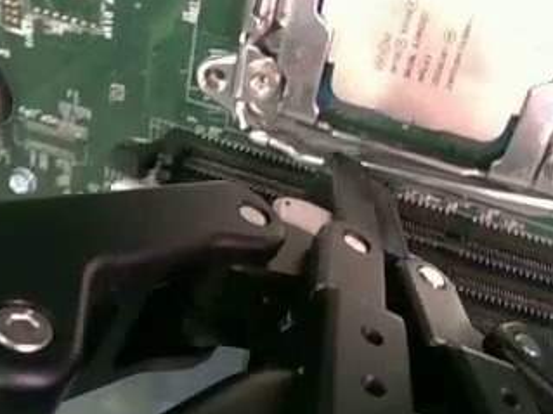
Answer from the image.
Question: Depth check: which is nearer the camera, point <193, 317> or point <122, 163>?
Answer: Point <193, 317>

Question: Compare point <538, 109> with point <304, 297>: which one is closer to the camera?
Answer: Point <304, 297>

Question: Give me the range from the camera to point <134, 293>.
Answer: Approximately 9.6 centimeters

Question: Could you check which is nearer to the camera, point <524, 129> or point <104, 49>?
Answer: Point <524, 129>

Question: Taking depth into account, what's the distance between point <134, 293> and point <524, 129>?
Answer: Approximately 9.2 centimeters

